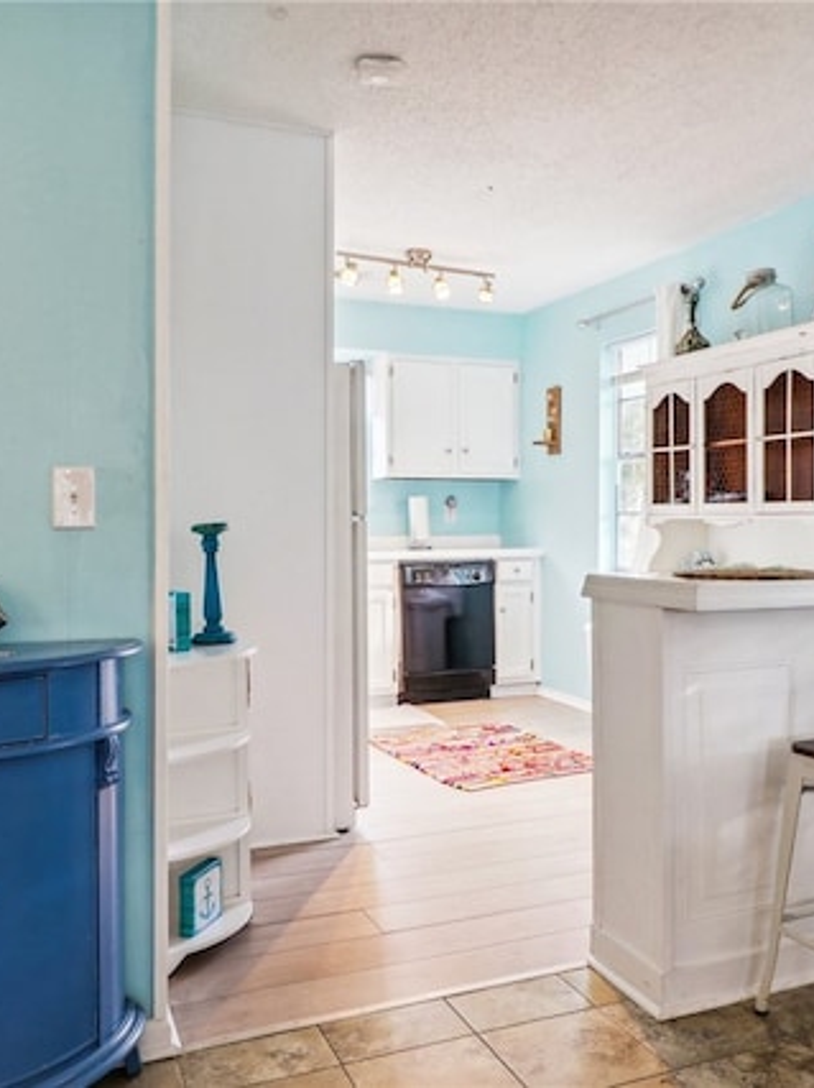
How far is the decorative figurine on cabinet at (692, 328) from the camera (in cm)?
516.4
